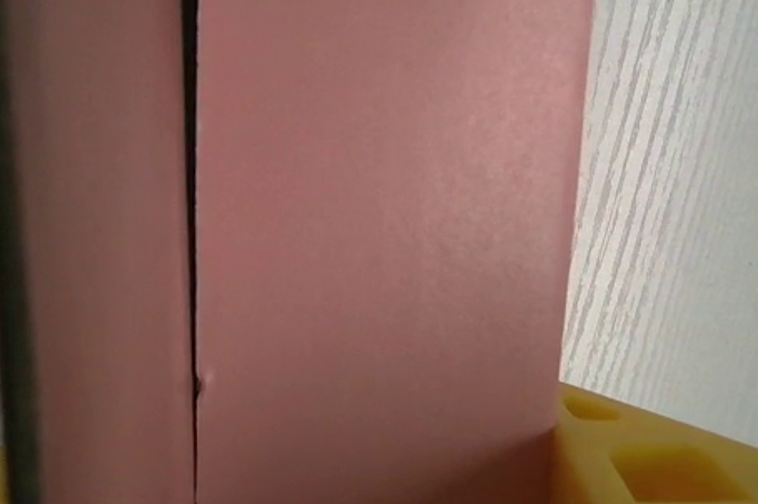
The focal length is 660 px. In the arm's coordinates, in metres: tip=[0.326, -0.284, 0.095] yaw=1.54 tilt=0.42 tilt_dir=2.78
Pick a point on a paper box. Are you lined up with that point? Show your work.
Paper box: at (391, 152)
Spot straight below the gripper: (381, 411)
Gap right in the image ≈ -0.002 m
Gap up in the image ≈ 0.037 m
Image right, in the arm's axes = (cos(yaw), sin(yaw)) = (cos(1.54), sin(1.54)) = (0.031, 1.000)
Image up, in the arm's axes = (-sin(yaw), cos(yaw)) = (-1.000, 0.031)
Move = gap right × image right + gap up × image up = -0.002 × (0.031, 1.000) + 0.037 × (-1.000, 0.031) = (-0.037, -0.001) m
Target = tip + move = (0.326, -0.284) + (-0.037, -0.001) = (0.289, -0.285) m
Length of the move = √((-0.037)² + (-0.001)²) = 0.037 m
Lined up (within 0.02 m)? 0.037 ≥ 0.02, so no
